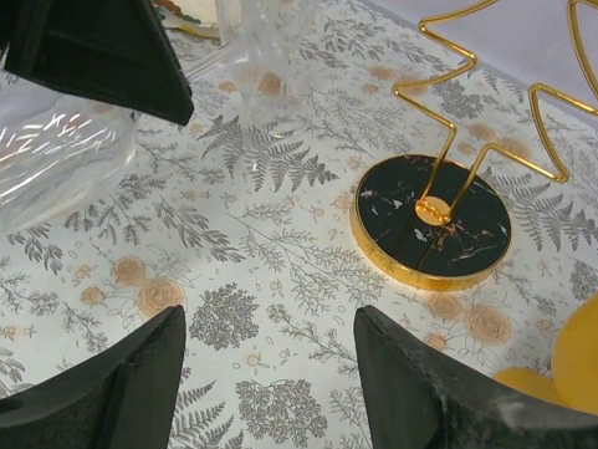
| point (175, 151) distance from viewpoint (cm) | 51.8 |
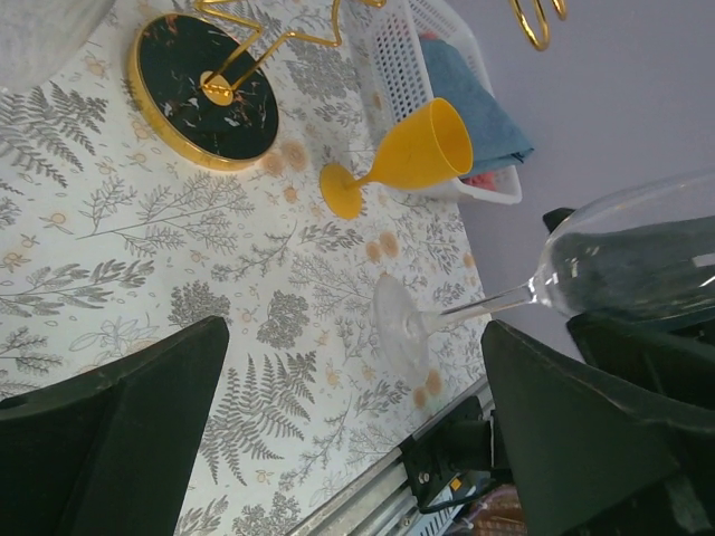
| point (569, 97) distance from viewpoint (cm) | 72.0 |
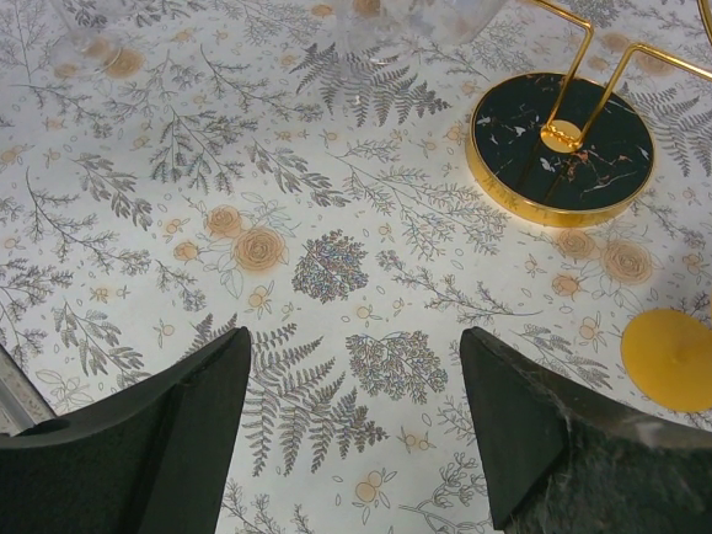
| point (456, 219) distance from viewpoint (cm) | 39.2 |
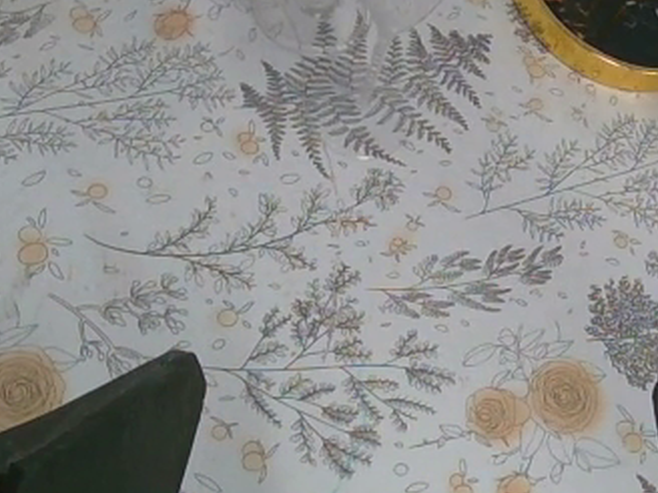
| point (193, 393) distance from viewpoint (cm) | 15.2 |
